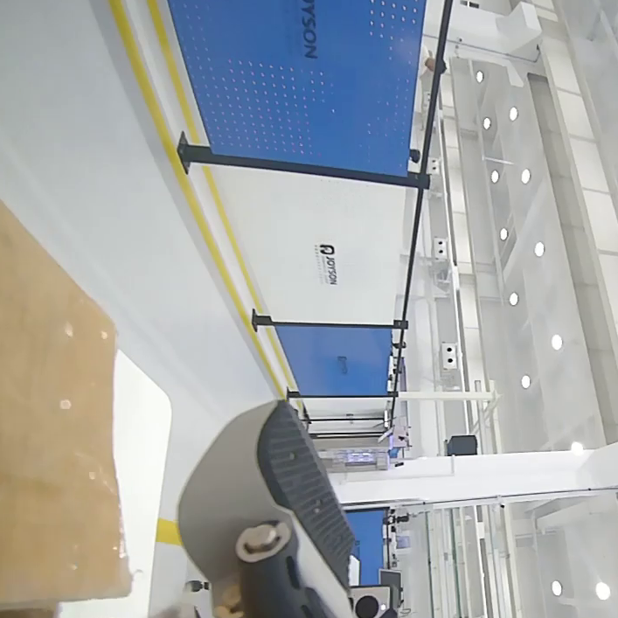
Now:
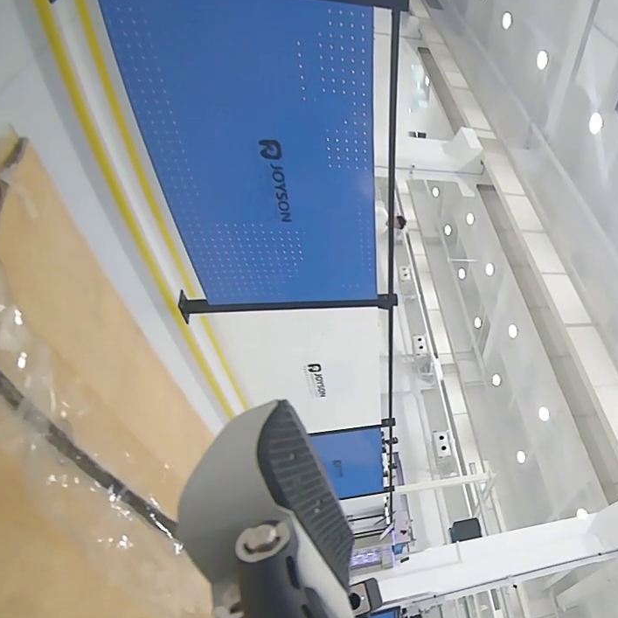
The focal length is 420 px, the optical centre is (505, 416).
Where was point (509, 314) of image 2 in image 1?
[538, 229]
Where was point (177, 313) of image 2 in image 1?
[176, 159]
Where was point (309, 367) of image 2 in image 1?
[322, 248]
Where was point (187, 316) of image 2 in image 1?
[187, 165]
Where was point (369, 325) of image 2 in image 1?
[392, 212]
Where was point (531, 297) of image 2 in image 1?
[570, 212]
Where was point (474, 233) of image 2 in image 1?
[515, 132]
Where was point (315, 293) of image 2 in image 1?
[335, 157]
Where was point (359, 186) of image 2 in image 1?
[405, 20]
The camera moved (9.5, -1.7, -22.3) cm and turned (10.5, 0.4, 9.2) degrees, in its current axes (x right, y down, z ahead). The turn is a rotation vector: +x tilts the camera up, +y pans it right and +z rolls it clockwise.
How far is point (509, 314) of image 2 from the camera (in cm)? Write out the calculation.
Same point in image 1: (538, 229)
Lens distortion: small
Corrected for the turn = (538, 229) rotated by (-10.5, -0.4, -9.2) degrees = (511, 313)
Disparity in x = 511 − 509 = 2 px, too small to triangulate
Depth ≈ 700.4 cm
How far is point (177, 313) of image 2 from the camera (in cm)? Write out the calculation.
Same point in image 1: (176, 159)
Lens distortion: too large to triangulate
Depth ≈ 214.4 cm
